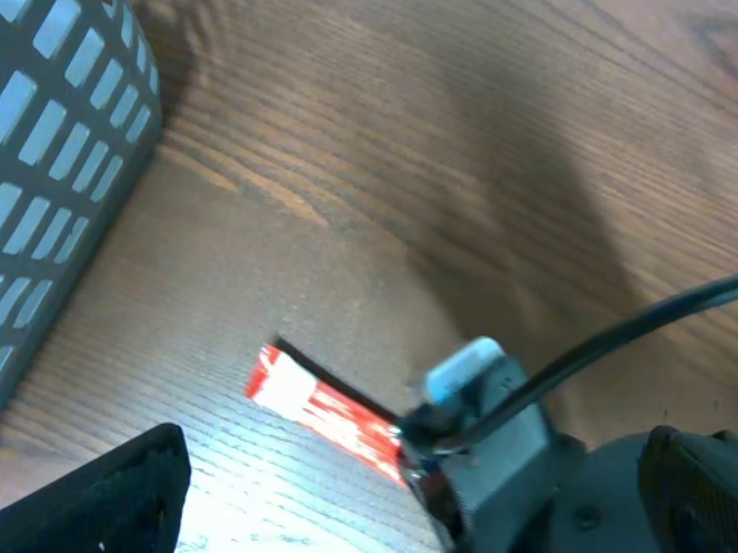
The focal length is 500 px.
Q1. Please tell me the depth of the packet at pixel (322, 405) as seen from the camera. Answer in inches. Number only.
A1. 12.5

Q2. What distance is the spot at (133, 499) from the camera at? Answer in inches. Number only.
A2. 3.3

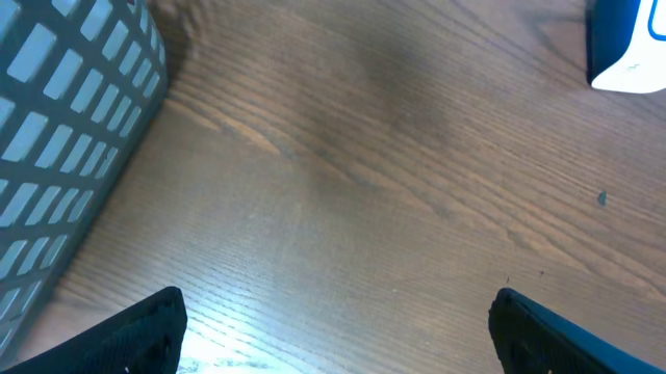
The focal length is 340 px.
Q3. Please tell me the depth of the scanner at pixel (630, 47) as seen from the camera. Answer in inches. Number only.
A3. 12.7

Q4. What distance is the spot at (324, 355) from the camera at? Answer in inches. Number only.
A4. 12.1

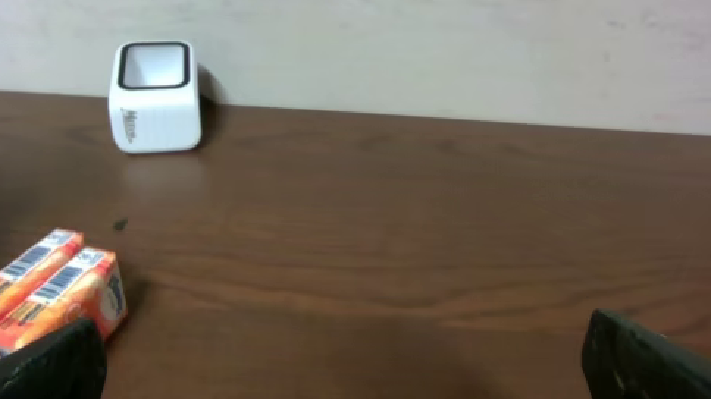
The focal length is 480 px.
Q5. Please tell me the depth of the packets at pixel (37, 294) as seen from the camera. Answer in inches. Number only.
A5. 9.8

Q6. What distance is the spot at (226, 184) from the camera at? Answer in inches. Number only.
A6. 17.7

